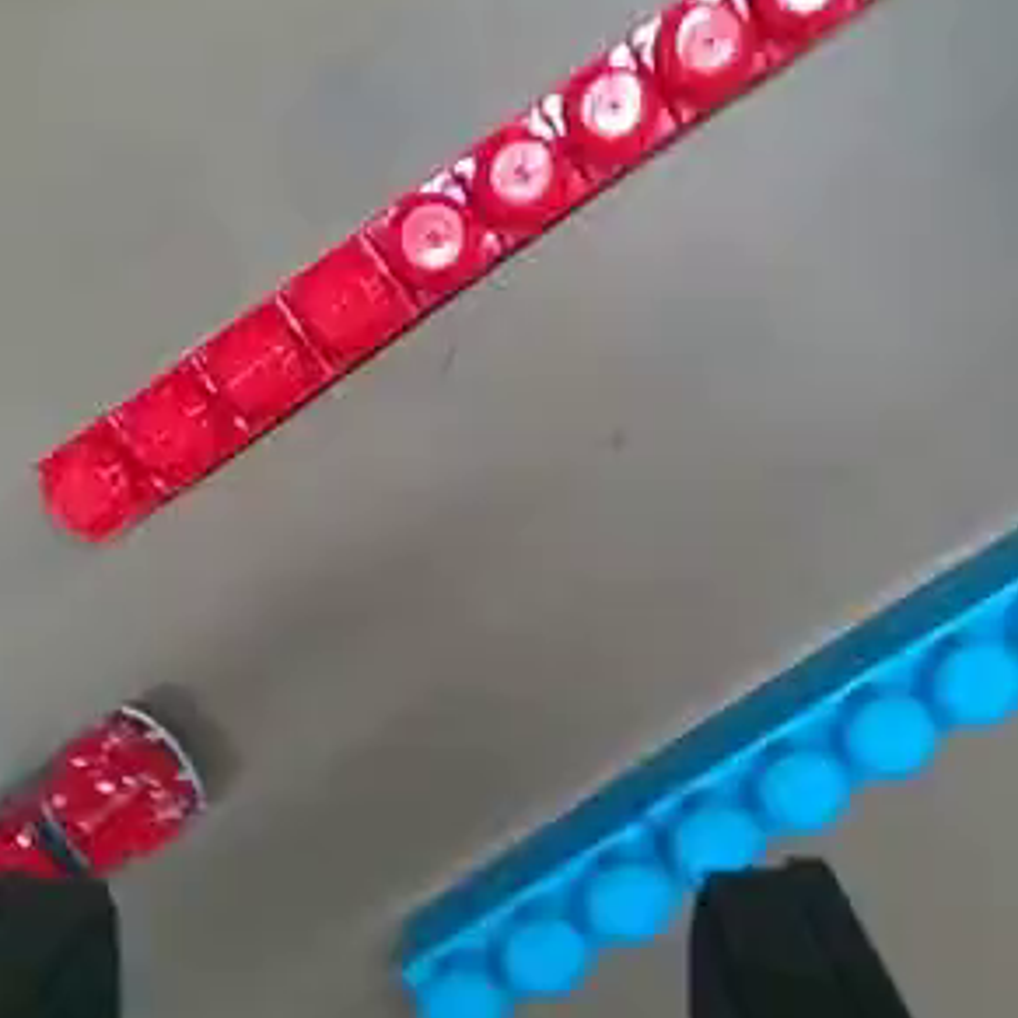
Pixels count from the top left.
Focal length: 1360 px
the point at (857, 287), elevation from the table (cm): 0
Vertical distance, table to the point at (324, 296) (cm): 5
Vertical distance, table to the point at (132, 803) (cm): 3
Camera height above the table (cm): 44
